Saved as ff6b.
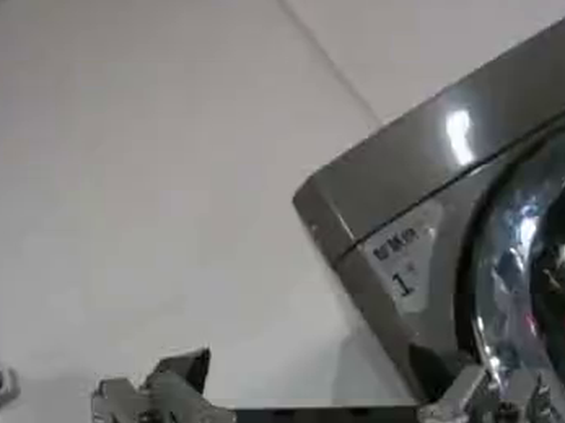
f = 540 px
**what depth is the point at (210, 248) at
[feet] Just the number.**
6

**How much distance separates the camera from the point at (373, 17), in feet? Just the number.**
6

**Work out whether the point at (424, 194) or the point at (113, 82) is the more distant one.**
point at (113, 82)

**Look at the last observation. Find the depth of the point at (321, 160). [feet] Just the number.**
6

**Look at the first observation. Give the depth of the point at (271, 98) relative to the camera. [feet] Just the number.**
6

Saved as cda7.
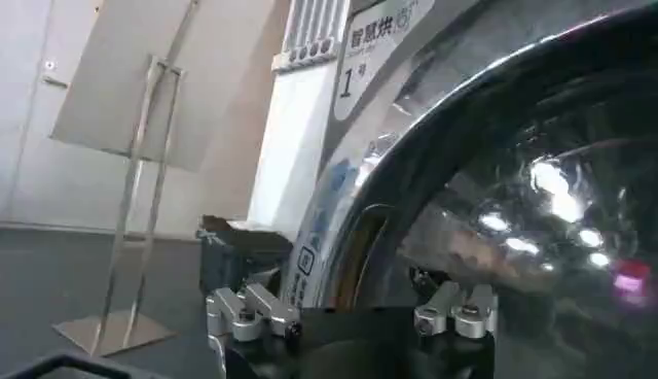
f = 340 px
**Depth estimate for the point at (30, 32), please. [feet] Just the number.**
9

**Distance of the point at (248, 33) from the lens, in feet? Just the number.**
5

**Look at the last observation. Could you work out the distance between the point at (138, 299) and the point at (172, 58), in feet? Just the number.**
3

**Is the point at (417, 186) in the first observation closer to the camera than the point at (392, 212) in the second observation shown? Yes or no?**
No

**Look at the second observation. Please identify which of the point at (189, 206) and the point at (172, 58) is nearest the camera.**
point at (172, 58)

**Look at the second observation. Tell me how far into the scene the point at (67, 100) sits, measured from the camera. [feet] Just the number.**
4

